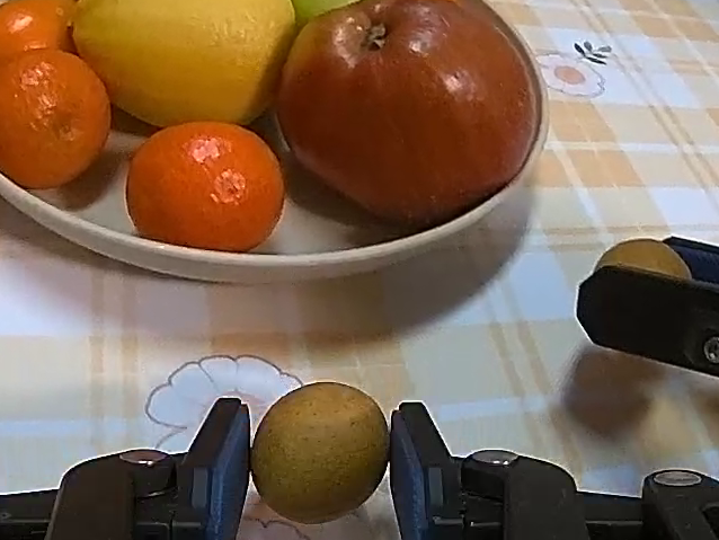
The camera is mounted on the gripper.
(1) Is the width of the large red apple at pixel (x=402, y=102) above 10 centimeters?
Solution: no
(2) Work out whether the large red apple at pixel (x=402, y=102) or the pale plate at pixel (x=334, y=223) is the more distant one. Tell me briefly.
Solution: The pale plate, it's more distant.
